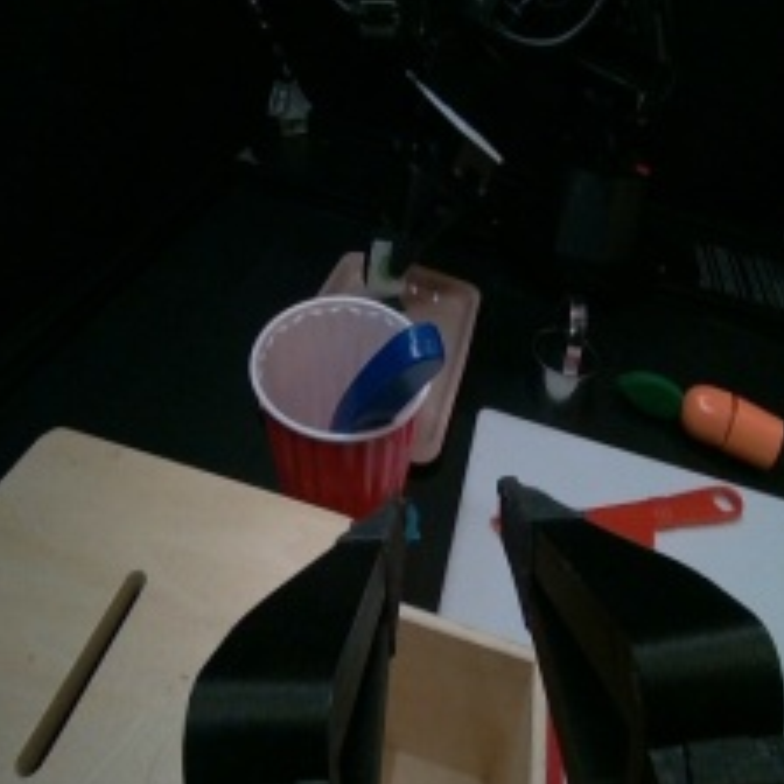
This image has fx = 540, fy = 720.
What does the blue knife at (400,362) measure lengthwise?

6.3 cm

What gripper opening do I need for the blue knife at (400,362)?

2.2 cm

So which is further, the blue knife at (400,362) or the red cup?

the red cup

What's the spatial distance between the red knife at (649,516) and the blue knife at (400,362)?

22.5 cm

